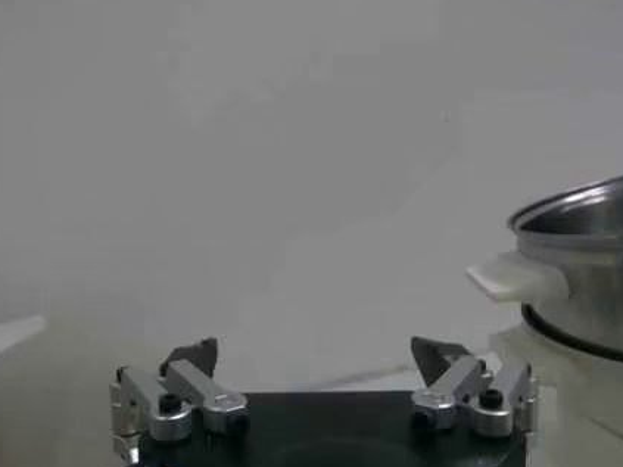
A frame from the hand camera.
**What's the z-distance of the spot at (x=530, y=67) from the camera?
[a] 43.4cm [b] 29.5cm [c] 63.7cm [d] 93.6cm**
c

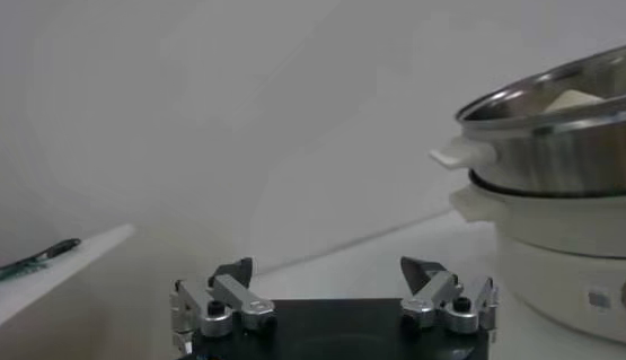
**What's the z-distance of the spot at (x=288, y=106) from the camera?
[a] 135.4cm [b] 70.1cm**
b

